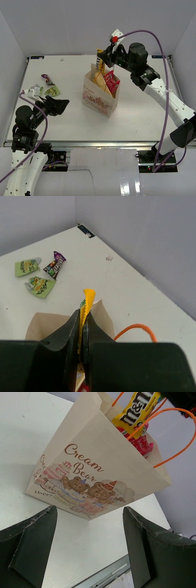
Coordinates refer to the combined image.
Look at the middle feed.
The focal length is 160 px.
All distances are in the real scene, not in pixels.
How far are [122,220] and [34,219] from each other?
37.6 centimetres

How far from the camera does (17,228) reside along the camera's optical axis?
65.8 cm

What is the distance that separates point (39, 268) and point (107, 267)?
271 mm

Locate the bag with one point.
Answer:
(46,324)

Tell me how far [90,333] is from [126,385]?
0.199ft

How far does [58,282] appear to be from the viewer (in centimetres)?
59.4

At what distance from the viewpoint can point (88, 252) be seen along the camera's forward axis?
0.700 m

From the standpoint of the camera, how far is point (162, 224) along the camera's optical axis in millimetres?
499

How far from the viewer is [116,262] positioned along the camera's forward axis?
683 mm

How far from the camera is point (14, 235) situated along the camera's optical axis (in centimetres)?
66.9

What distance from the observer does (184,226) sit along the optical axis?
1.485 ft

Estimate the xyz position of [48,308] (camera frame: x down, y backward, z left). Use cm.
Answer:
(5.0, -53.0, 16.6)

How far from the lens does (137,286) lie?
0.622m

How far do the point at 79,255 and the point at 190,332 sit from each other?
0.504 meters

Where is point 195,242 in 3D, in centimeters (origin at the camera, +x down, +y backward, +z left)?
(-14.2, -45.1, -26.8)

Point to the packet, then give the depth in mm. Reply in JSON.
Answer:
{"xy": [88, 300], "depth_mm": 132}

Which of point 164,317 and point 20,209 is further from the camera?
point 20,209

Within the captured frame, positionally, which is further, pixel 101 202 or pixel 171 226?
pixel 101 202

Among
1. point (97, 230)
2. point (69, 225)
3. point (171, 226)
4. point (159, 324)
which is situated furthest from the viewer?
point (69, 225)
